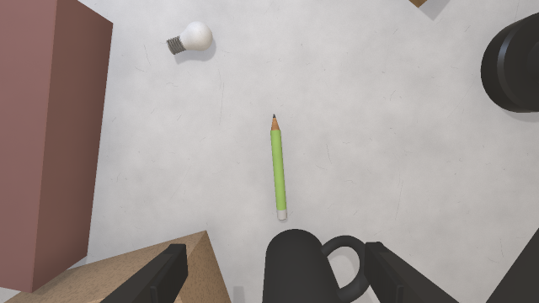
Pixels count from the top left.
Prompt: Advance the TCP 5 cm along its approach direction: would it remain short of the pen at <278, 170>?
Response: yep

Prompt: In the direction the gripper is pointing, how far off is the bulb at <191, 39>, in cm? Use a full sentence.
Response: In the gripper's forward direction, the gap from the tips to the bulb at <191, 39> measures 11.1 cm.

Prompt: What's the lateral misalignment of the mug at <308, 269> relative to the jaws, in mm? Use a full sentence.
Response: The TCP must translate sideways to align with the mug at <308, 269>, by 27 mm to the right.

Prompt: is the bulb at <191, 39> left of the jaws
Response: yep

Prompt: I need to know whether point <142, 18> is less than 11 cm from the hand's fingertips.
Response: nope

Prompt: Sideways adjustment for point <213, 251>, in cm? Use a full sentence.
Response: The left-right offset of point <213, 251> with respect to the end effector is 6.6 cm to the left.

